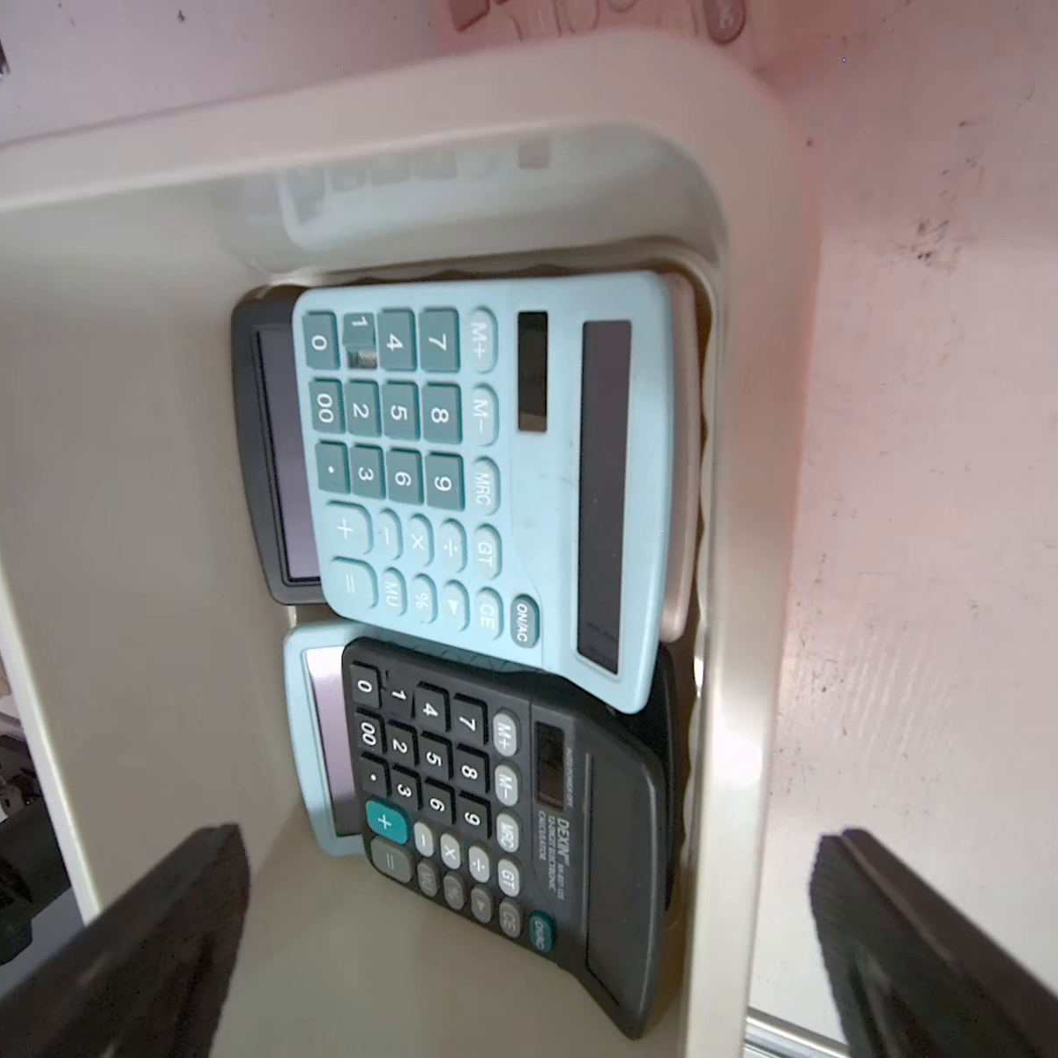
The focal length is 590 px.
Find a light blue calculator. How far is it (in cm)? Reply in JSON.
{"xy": [484, 394], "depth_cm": 18.7}
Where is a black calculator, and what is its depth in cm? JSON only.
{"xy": [513, 791], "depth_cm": 23.1}
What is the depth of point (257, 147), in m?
0.110
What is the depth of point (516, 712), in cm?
22.2
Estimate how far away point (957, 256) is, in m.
0.197
